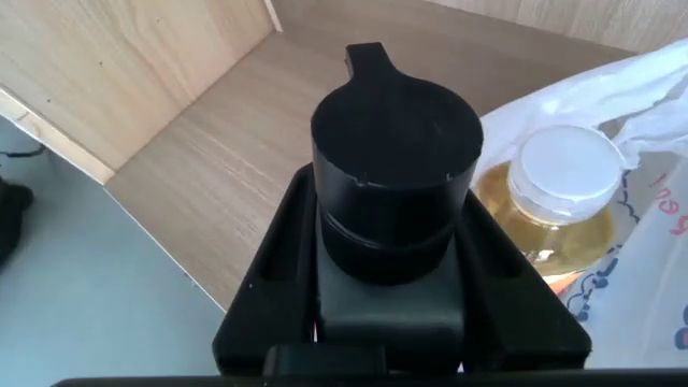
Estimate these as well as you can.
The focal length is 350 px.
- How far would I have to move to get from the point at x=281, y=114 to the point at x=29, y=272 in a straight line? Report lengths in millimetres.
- 1376 mm.
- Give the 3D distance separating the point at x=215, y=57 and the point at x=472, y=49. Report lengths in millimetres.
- 340 mm.
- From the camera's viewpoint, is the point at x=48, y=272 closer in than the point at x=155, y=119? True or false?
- False.
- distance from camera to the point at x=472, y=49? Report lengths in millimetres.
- 432 mm.
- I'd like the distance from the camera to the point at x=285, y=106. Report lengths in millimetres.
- 441 mm.
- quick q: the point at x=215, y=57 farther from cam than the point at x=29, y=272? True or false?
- False.
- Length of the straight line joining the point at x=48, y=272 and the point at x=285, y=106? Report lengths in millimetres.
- 1312 mm.
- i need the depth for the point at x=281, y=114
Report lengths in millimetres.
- 435 mm.
